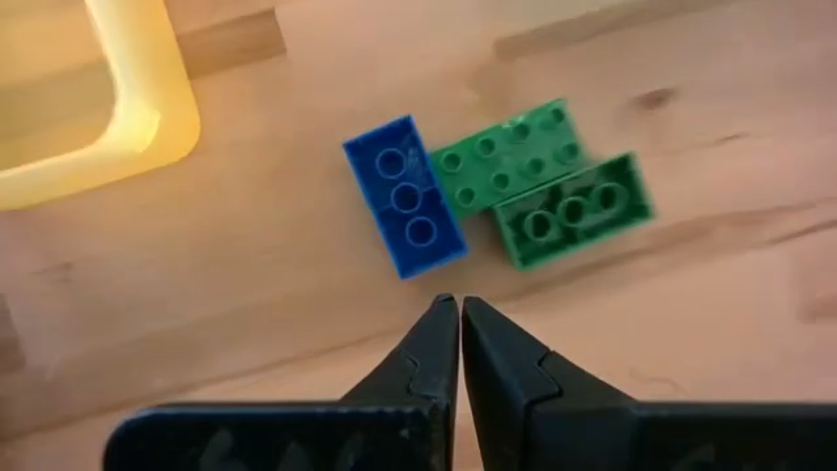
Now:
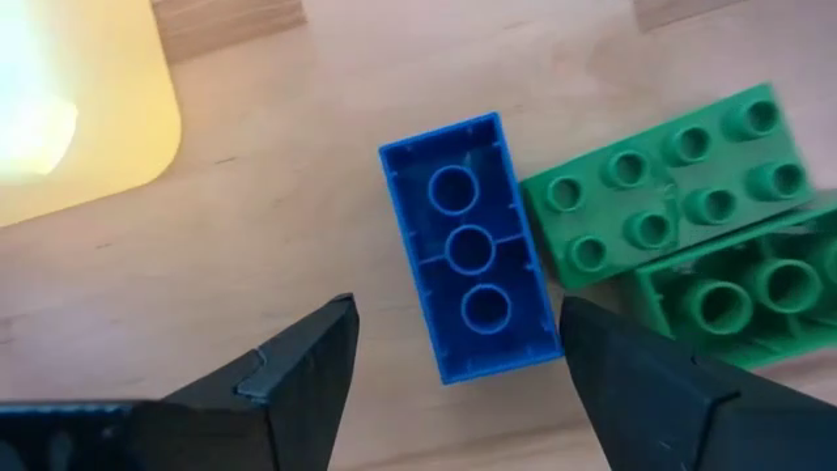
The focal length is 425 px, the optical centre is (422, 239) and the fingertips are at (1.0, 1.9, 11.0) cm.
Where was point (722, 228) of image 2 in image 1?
[538, 180]
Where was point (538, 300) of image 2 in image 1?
[450, 222]
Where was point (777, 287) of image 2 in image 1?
[571, 213]
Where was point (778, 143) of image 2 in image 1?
[565, 131]
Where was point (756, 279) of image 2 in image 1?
[557, 208]
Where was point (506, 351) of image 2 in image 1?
[436, 254]
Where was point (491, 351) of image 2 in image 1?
[427, 256]
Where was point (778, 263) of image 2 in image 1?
[567, 199]
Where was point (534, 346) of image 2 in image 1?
[452, 249]
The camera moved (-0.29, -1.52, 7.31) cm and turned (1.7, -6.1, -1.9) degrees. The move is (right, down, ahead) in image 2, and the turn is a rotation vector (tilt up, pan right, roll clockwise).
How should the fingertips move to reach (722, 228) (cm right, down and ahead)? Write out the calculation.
Same point in image 1: (538, 180)
Lens distortion: small
With the camera's turn undone = (538, 180) rotated by (-1.7, 6.1, 1.9) degrees = (590, 196)
Disparity in x = 590 - 722 = -132 px
Pixels from centre = 590 - 422 = 168 px
Depth = (focal length * move right - pixels from centre * move ahead) / disparity = (425 * (-0.29) - 168 * 7.31) / (-132) = (-123.25 - 1228.08) / (-132) = -1351.33 / (-132) = 10.2 cm
Right of the camera = (x - centre x) * depth / focal length = (722 - 422) * 10.2 / 425 = 7.2 cm
Down from the camera = (y - centre y) * depth / focal length = (228 - 239) * 10.2 / 425 = -0.3 cm
Offset = (right, down, depth) - fingertips = (7.2, -0.3, 10.2) - (1.0, 1.9, 11.0) = (6.2, -2.2, -0.8) cm
Between the fingers? no
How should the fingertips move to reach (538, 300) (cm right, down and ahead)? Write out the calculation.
Same point in image 1: (450, 222)
Lens distortion: small
With the camera's turn undone = (450, 222) rotated by (-1.7, 6.1, 1.9) degrees = (496, 236)
Disparity in y = 236 - 300 = -64 px
Pixels from centre = 236 - 239 = -3 px
Depth = (focal length * move down - pixels from centre * move ahead) / disparity = (425 * (-1.52) - (-3) * 7.31) / (-64) = (-646 - (-21.93)) / (-64) = -624.07 / (-64) = 9.8 cm
Right of the camera = (x - centre x) * depth / focal length = (538 - 422) * 9.8 / 425 = 2.7 cm
Down from the camera = (y - centre y) * depth / focal length = (300 - 239) * 9.8 / 425 = 1.4 cm
Offset = (right, down, depth) - fingertips = (2.7, 1.4, 9.8) - (1.0, 1.9, 11.0) = (1.7, -0.5, -1.2) cm
Between the fingers? yes
